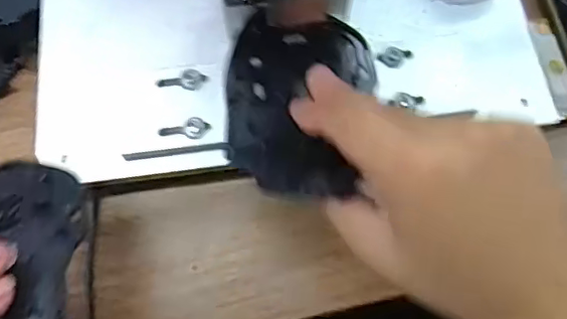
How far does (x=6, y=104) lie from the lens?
377mm

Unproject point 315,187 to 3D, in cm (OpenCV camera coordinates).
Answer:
(1.5, 1.2, 26.4)

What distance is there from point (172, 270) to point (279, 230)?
2.59 inches

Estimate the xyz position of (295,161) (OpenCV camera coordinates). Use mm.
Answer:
(6, 0, 272)

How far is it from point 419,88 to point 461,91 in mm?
27

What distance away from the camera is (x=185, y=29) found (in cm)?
36.9

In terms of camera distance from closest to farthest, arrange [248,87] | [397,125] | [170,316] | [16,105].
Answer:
[397,125]
[248,87]
[170,316]
[16,105]

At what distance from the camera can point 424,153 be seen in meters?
0.212

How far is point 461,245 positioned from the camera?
21.8cm

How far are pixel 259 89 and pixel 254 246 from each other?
102mm

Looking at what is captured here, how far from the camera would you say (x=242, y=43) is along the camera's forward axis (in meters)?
0.304

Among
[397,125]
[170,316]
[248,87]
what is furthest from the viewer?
[170,316]

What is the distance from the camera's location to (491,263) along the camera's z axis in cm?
21.8

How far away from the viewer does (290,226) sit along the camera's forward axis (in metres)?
0.347

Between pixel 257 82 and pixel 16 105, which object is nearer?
pixel 257 82

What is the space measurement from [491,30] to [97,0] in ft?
0.828

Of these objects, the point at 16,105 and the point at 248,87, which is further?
the point at 16,105

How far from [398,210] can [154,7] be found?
0.228m

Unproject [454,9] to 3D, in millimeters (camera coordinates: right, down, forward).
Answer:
(110, -96, 359)

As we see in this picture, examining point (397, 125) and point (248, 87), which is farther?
point (248, 87)

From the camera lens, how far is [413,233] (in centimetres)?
22.8

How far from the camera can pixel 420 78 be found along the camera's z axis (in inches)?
13.34

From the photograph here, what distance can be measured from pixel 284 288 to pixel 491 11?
214mm
